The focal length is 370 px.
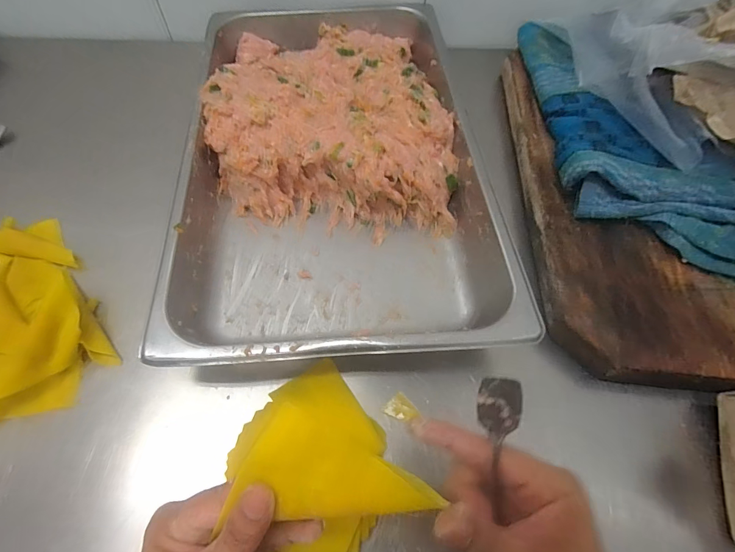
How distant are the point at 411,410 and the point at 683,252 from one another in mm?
303

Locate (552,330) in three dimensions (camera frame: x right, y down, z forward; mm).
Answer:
(172, 52, 362)

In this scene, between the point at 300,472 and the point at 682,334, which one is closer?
the point at 300,472

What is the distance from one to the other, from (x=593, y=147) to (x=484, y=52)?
1.058ft

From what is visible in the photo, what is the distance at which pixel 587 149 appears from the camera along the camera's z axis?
395 mm

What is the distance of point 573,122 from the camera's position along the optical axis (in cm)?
43.6

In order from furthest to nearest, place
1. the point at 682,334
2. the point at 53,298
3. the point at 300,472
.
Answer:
1. the point at 682,334
2. the point at 53,298
3. the point at 300,472

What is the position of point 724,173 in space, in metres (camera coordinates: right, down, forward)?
(0.344, -0.099, 0.392)

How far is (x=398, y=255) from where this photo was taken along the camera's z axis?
16.09 inches

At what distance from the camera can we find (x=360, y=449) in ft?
0.621

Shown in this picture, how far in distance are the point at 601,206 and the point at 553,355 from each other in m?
0.159

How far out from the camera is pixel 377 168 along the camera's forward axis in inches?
15.29

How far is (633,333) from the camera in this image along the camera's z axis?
1.125 feet

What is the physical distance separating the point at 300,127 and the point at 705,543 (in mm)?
526

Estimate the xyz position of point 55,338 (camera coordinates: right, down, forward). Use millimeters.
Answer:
(-279, 56, 306)

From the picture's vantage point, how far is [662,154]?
393 millimetres

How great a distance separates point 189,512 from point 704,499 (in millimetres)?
400

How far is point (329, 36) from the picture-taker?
543 millimetres

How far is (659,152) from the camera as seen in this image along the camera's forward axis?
15.56 inches

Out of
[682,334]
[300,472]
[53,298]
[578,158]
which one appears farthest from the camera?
[578,158]

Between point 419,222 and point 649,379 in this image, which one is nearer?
point 649,379

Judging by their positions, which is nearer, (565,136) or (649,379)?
(649,379)

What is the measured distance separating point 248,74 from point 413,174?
233mm
